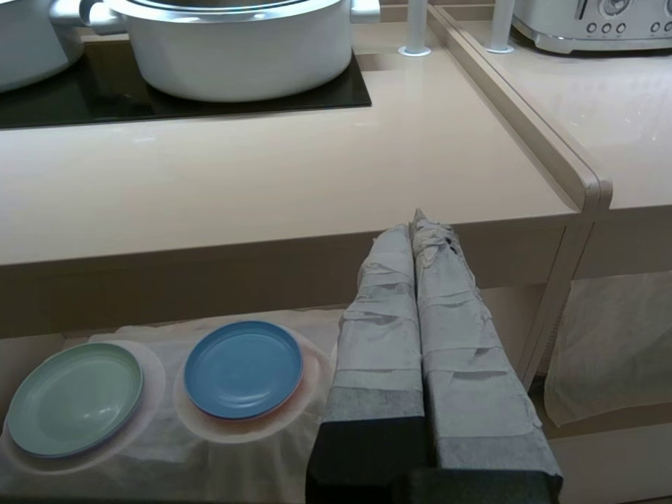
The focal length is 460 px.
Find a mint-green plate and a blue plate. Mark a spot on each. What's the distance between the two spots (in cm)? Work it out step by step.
Mint-green plate: at (75, 397), depth ≈ 74.1 cm
Blue plate: at (242, 375), depth ≈ 77.0 cm
Gap in the image plane ≈ 26.4 cm
Depth gap = 77.0 − 74.1 = 2.9 cm
Straight-line distance = √(gap in the image plane² + depth gap²) = √(26.4² + 2.9²) = 26.6 cm
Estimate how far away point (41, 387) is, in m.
0.746
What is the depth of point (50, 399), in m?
0.737
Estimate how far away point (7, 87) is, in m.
0.628
